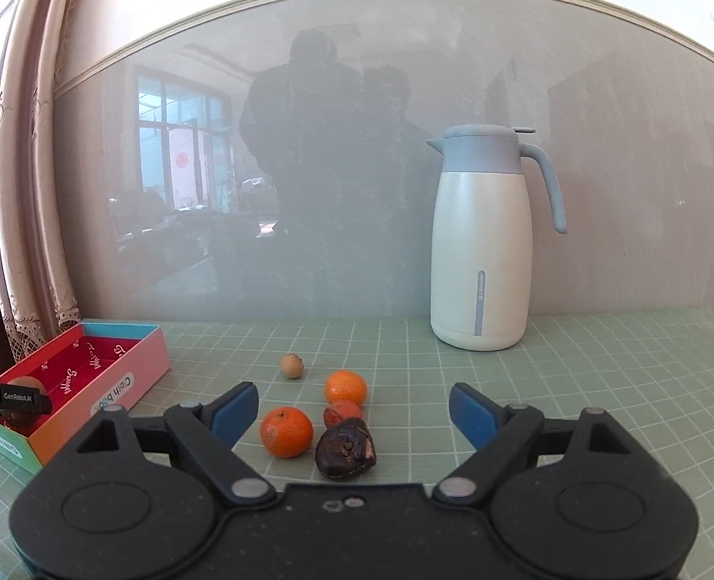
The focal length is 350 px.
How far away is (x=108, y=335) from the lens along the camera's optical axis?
39.6 cm

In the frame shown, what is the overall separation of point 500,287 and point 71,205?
2.724 feet

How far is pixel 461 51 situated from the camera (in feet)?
1.343

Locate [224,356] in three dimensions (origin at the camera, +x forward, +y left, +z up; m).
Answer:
(0.426, 0.171, -0.084)

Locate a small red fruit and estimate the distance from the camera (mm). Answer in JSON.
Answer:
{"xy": [343, 412], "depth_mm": 271}

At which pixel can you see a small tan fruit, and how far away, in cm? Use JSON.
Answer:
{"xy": [291, 365], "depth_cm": 36.6}

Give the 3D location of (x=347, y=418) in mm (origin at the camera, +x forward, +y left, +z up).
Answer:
(254, 7, -97)

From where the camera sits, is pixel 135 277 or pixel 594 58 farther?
pixel 135 277

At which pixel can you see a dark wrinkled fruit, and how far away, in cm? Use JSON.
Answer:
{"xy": [345, 449], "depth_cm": 23.5}

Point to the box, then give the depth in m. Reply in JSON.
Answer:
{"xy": [141, 375], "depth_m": 0.334}

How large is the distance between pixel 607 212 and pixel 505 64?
0.898 feet

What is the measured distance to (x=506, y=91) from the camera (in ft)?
1.372

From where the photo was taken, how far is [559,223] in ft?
1.180

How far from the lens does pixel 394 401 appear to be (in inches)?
12.75

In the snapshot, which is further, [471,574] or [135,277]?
[135,277]

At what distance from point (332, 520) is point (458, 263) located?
1.193 feet

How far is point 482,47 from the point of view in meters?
0.402

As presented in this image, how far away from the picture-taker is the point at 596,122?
15.93 inches

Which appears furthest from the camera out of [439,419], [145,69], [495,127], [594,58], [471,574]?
[145,69]

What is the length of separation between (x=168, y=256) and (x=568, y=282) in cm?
67.6

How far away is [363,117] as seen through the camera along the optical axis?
46.1cm
